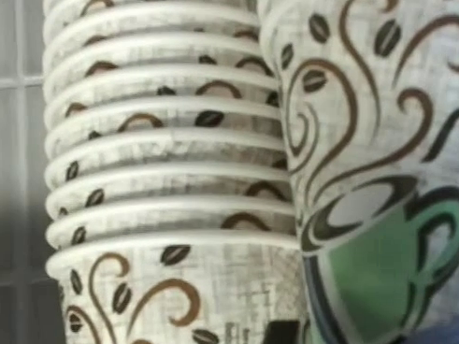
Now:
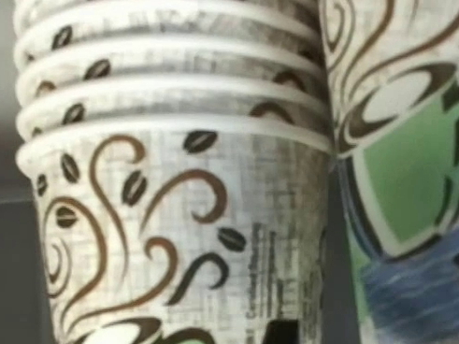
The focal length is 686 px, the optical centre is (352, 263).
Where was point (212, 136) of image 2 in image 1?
[186, 249]
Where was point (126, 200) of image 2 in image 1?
[116, 309]
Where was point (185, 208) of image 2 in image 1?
[163, 314]
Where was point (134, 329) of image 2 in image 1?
out of view
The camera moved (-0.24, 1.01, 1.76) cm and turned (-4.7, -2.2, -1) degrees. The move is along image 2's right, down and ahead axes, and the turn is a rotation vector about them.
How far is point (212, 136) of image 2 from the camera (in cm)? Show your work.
In image 1: (186, 249)
Lens distortion: small
Corrected for the turn = (186, 249) rotated by (4.7, 2.2, 1) degrees = (214, 190)
Disparity in y = 190 − 136 = 54 px
Pixels from centre = 190 − 263 = -73 px
Depth = (focal length × move down − pixels from centre × move ahead) / disparity = (686 × 1.01 − (-73) × 1.76) / 54 = (692.86 − (-128.48)) / 54 = 821.34 / 54 = 15.2 cm
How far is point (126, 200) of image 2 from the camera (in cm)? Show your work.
In image 1: (116, 309)
Lens distortion: small
Corrected for the turn = (116, 309) rotated by (4.7, 2.2, 1) degrees = (145, 249)
Disparity in y = 249 − 200 = 49 px
Pixels from centre = 249 − 263 = -14 px
Depth = (focal length × move down − pixels from centre × move ahead) / disparity = (686 × 1.01 − (-14) × 1.76) / 49 = (692.86 − (-24.64)) / 49 = 717.5 / 49 = 14.6 cm
